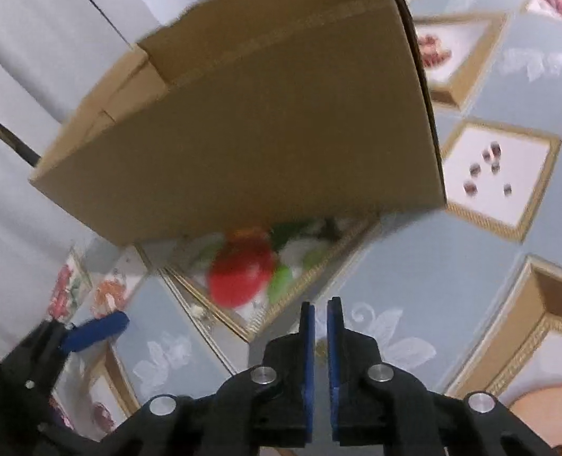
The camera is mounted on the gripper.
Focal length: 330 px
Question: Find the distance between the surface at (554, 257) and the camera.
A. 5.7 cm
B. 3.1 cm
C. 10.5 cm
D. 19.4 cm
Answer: C. 10.5 cm

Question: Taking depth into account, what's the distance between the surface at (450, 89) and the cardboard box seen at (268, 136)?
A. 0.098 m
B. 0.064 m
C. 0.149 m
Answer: C. 0.149 m

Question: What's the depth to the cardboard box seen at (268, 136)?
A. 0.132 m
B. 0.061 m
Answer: A. 0.132 m

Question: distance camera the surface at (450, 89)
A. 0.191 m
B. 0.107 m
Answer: A. 0.191 m

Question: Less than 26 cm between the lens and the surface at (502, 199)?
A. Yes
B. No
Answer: A. Yes

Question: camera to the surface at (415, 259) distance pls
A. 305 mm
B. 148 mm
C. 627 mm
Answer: B. 148 mm

